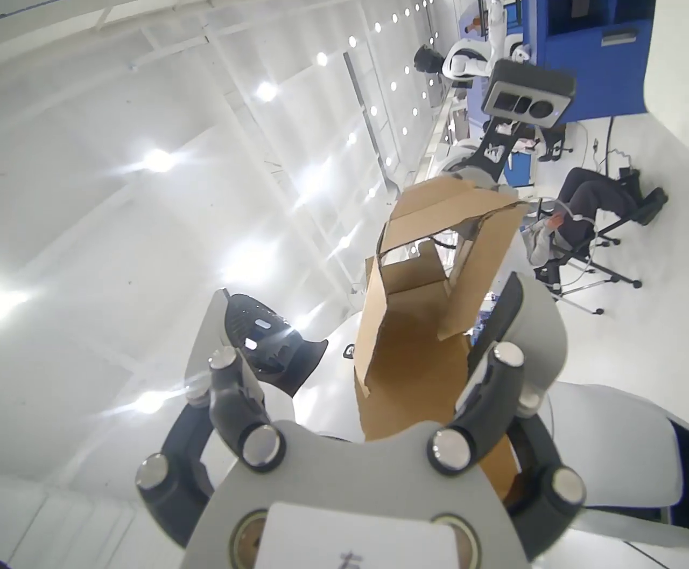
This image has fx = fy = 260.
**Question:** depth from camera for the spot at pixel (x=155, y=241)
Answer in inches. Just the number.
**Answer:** 108.0

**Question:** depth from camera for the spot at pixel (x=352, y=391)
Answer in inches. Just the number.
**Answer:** 17.1

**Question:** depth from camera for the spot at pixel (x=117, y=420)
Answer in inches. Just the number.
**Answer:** 96.7

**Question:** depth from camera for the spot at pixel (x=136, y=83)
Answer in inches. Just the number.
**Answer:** 100.3

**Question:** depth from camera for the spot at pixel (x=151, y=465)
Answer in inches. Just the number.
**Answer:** 2.4

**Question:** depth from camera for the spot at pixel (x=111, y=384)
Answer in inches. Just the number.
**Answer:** 96.0

